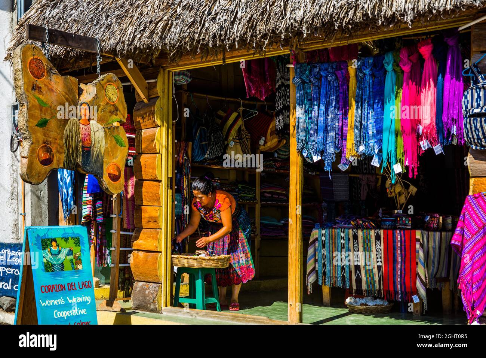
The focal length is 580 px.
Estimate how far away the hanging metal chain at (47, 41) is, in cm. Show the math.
Edges: (47, 27), (47, 58)
Real size: about 32.1 cm
Apparent size = 58 - 27 = 31 px
Distance = focal length * real size / apparent size = 580 * 32.1 / 31 = 600.6 cm
